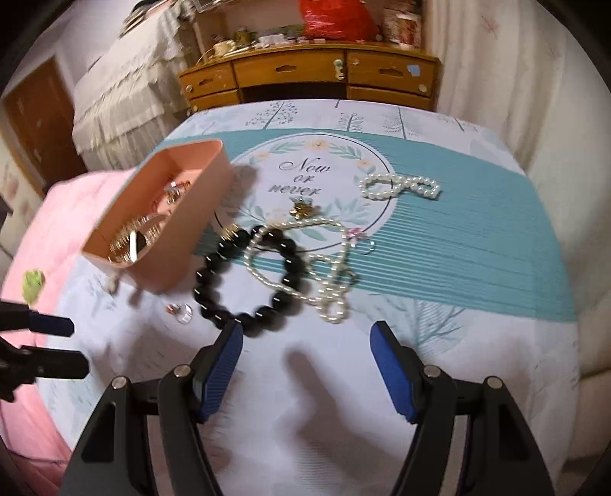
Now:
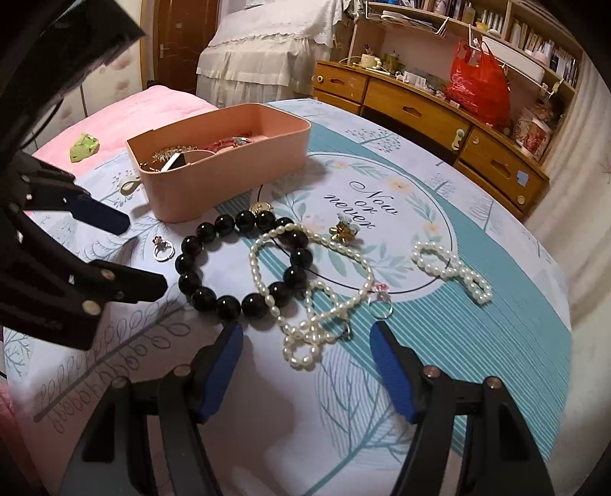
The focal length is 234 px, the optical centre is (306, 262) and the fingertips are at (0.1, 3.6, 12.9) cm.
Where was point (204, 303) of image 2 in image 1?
[245, 326]
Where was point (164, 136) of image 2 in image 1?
[108, 227]
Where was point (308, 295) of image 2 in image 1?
[309, 269]
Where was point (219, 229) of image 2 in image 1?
[211, 267]
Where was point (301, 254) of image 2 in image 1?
[286, 245]
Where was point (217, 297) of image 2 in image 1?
[251, 315]
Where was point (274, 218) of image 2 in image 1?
[247, 231]
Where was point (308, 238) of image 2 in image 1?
[281, 230]
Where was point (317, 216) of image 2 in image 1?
[274, 210]
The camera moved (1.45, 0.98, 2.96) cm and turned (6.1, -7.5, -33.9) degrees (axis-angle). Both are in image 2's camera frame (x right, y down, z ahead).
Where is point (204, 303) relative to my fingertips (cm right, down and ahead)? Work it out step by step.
In image 1: (245, 326)
Lens distortion: too large to triangulate
Depth by eye ≈ 12.1 cm
Right of the camera ≈ -5.7 cm
Down from the camera ≈ 2.3 cm
From the fingertips = (right, down, depth) − fingertips = (-5.7, 2.3, 12.1) − (0.1, 3.6, 12.9) = (-5.8, -1.3, -0.8) cm
Between the fingers? no
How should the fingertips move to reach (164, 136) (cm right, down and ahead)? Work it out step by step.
In image 1: (108, 227)
Lens distortion: significant, but it mostly cancels in the depth
Without the rotation = (108, 227) rotated by (-6.1, 7.5, 33.9) degrees = (198, 168)
Disparity in x = 198 − 164 = 34 px
Pixels from centre = 198 − 306 = -108 px
Depth = (focal length × move right − pixels from centre × move ahead) ÷ disparity = (234 × 1.45 − (-108) × 2.96) ÷ 34 = (339.3 − (-319.68)) ÷ 34 = 658.98 ÷ 34 = 19.4 cm
Right of the camera ≈ -15.6 cm
Down from the camera ≈ -13.8 cm
From the fingertips = (right, down, depth) − fingertips = (-15.6, -13.8, 19.4) − (0.1, 3.6, 12.9) = (-15.7, -17.4, 6.5) cm
Between the fingers? no
